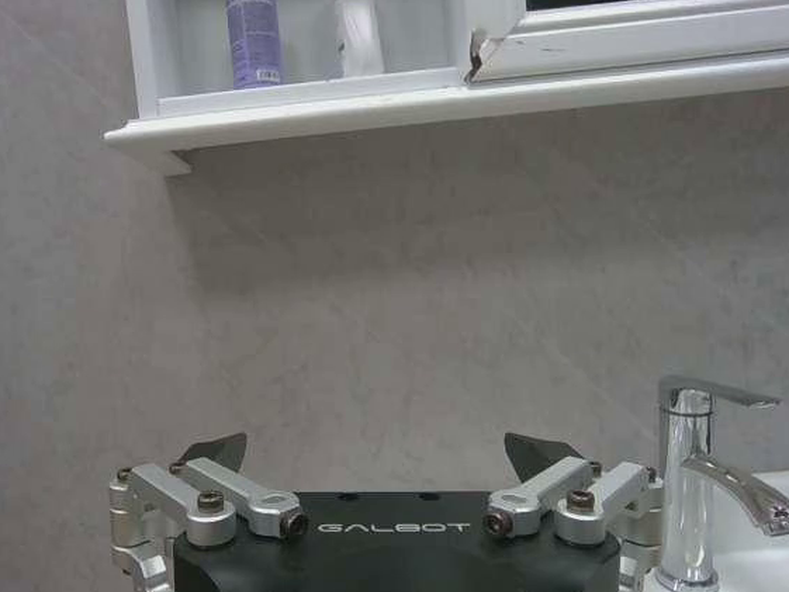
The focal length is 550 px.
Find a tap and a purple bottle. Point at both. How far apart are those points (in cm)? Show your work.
Tap: pixel (691, 485), depth ~ 48.1 cm
Purple bottle: pixel (255, 30), depth ~ 47.1 cm
Difference across the image ~ 54.9 cm
Depth difference = 48.1 - 47.1 = 1.0 cm
Total distance = sqrt(difference across the image**2 + depth difference**2) = sqrt(54.9**2 + 1.0**2) = 54.9 cm
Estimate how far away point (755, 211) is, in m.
0.553
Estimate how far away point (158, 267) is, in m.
0.571
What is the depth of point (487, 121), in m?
0.553
